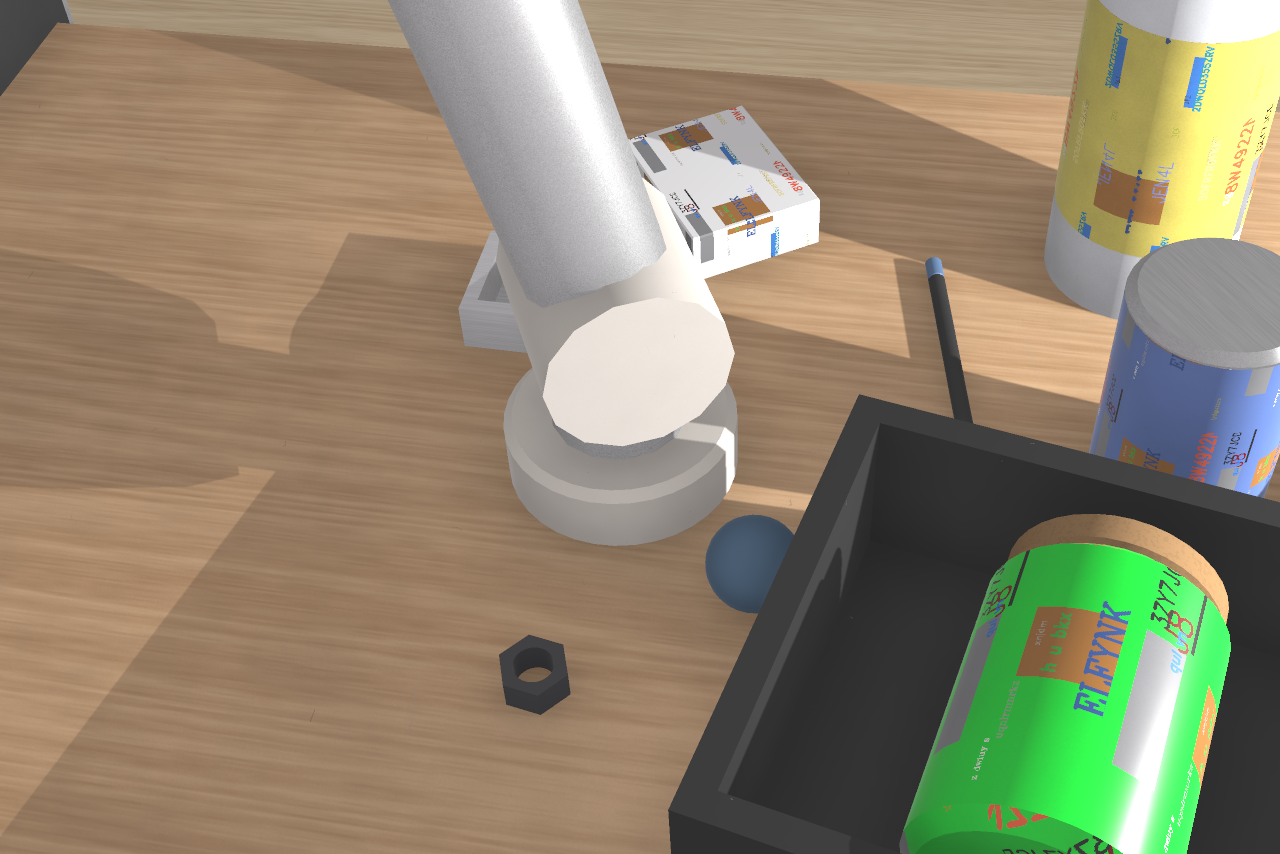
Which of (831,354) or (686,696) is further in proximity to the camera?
(831,354)

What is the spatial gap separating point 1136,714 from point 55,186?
2.100 feet

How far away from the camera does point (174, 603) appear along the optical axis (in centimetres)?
69.5

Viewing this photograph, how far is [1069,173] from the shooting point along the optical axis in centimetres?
76.2

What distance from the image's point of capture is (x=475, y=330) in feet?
2.580

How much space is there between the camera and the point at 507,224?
0.603 metres

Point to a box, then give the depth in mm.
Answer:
[729, 190], 823 mm

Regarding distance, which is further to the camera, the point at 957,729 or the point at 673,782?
the point at 673,782

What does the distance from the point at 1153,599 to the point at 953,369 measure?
215mm

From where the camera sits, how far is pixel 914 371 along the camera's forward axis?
0.769m

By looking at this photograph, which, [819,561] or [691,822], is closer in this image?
[691,822]

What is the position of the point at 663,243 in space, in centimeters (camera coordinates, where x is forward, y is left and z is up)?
(64.0, -0.9, 7.1)

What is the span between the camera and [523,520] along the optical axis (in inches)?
28.26

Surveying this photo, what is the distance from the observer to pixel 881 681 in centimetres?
64.8

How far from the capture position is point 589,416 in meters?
0.650

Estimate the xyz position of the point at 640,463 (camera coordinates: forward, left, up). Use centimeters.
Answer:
(69.0, 0.0, -1.5)

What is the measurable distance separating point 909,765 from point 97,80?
2.078 ft

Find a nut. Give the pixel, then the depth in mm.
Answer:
(530, 658), 659 mm

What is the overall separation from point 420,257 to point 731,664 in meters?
0.296
